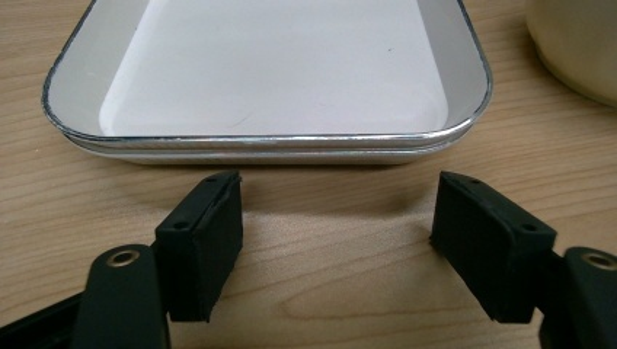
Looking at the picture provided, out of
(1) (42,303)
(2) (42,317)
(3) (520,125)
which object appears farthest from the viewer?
(3) (520,125)

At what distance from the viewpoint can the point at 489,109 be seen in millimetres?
134

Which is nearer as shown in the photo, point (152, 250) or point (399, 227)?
point (152, 250)

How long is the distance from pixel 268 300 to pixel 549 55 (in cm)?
15.2

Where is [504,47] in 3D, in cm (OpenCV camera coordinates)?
(9.6, -6.3, 15.5)

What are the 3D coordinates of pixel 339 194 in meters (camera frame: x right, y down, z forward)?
(0.011, 0.007, 0.113)

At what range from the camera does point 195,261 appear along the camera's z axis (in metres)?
0.063

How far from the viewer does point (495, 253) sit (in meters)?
0.068

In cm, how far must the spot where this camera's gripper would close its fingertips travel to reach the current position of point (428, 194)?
3.3

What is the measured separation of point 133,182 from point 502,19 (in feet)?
0.636

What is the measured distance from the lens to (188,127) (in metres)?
0.125

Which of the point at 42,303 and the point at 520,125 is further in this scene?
the point at 520,125

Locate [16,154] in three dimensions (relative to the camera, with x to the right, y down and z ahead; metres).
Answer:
(-0.113, -0.008, 0.122)

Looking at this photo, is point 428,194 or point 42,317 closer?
point 42,317

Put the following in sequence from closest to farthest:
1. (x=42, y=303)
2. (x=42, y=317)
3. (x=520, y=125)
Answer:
(x=42, y=317)
(x=42, y=303)
(x=520, y=125)

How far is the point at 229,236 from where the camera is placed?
8.1 cm

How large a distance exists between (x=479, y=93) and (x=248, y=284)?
0.325ft

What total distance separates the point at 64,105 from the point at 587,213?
0.188 meters

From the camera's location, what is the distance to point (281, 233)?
0.106 metres

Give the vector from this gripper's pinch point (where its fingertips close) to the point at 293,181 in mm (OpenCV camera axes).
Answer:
(-15, -5, 3)

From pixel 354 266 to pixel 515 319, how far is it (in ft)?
0.146

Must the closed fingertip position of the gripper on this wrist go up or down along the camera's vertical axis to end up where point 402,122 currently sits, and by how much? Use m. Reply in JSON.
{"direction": "up", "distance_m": 0.028}

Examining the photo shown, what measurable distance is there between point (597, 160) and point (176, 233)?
0.494 ft

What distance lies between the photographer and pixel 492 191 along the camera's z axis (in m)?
0.078

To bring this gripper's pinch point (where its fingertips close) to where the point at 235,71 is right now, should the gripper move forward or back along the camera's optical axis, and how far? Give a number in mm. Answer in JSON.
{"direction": "forward", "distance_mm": 26}

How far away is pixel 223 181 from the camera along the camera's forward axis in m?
0.087

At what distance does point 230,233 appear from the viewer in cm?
8.1
